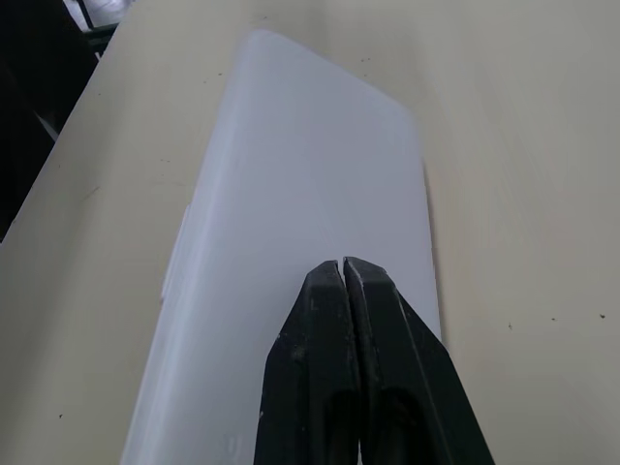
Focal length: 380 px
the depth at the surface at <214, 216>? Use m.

About 0.099 m.

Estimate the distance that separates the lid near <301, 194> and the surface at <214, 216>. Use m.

Just about 0.026 m.

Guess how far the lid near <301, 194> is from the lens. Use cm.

About 11.0 cm.

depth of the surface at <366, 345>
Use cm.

About 6.4 cm from the camera.

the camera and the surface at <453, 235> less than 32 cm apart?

Yes.

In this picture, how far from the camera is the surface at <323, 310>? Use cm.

Somewhere near 7.0 cm.

